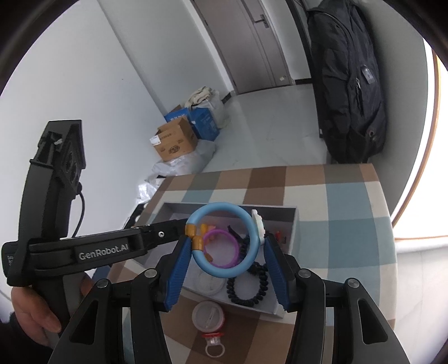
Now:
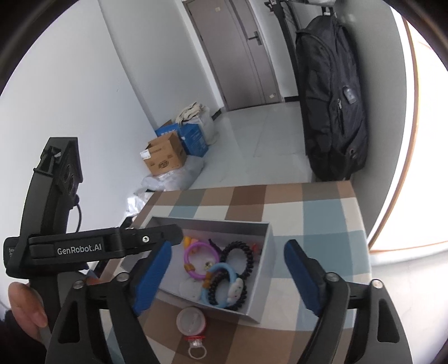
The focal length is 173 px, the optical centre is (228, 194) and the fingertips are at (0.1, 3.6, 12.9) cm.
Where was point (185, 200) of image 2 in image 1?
[199, 184]
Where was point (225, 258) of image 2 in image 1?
[246, 247]
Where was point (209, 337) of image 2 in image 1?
[228, 334]
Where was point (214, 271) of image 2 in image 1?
[233, 261]
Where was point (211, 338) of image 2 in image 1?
[230, 335]
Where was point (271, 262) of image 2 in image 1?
[296, 251]
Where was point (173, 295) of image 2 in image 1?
[187, 288]
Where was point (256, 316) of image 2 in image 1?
[278, 311]
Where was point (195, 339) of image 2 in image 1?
[213, 336]
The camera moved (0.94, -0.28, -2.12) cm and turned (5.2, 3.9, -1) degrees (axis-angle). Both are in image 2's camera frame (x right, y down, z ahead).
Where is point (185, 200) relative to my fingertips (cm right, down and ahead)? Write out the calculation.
Same point in image 1: (199, 184)
Lens distortion: small
Without the rotation = (199, 184) rotated by (-5.2, -3.9, 1) degrees = (187, 199)
Disparity in x = 187 - 185 = 2 px, too small to triangulate
Depth ≈ 35.9 cm
Right of the camera ≈ -9.1 cm
Down from the camera ≈ 1.1 cm
From the fingertips = (right, down, depth) - fingertips = (-9.1, 1.1, 35.9) - (0.1, 3.6, 12.9) = (-9.2, -2.5, 23.0) cm
Would the fingertips close on that exact spot? no
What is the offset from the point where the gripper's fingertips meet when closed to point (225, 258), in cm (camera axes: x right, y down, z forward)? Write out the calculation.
Same point in image 1: (246, 247)
Lens distortion: small
Without the rotation = (246, 247) rotated by (-5.2, -3.9, 1) degrees = (233, 265)
Disparity in x = 233 - 225 = 8 px, too small to triangulate
Depth ≈ 21.4 cm
Right of the camera ≈ -0.4 cm
Down from the camera ≈ 8.2 cm
From the fingertips = (right, down, depth) - fingertips = (-0.4, 8.2, 21.4) - (0.1, 3.6, 12.9) = (-0.5, 4.6, 8.5) cm
Would the fingertips close on that exact spot? no
